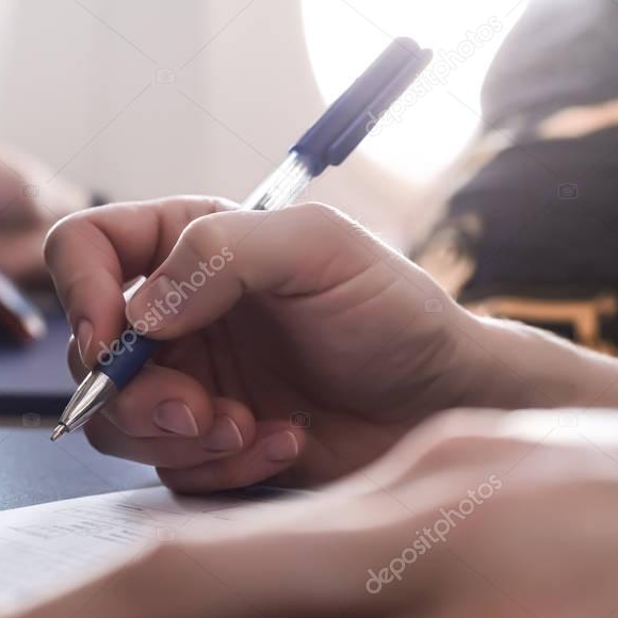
- Tell me the distance between the ballpoint pen at 271,198 and the blue pen cap at 362,106.
- 39 mm.
- Estimate the camera's range to the blue pen cap at 362,106.
- 432 mm.
- Work out how far the ballpoint pen at 271,198 is from the camera's viewpoint.
- 424 mm.
- Could you estimate how far the spot at pixel 179,412 is from the camera?
- 400 mm.
- From this vantage point, how far off is the spot at pixel 570,506?
- 276 mm.
